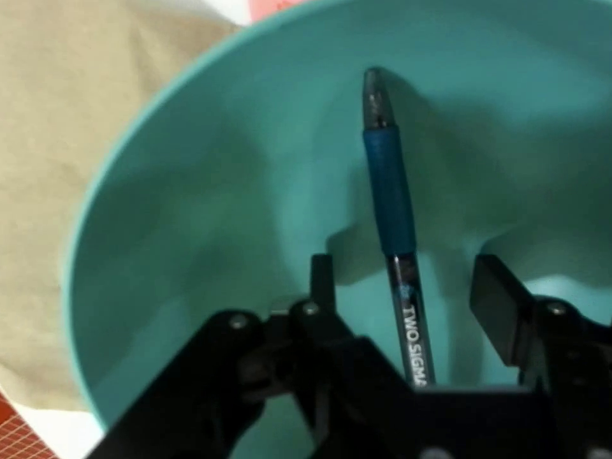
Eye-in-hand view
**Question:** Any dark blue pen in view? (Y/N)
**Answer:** Y

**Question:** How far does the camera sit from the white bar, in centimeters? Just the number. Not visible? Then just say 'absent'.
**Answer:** absent

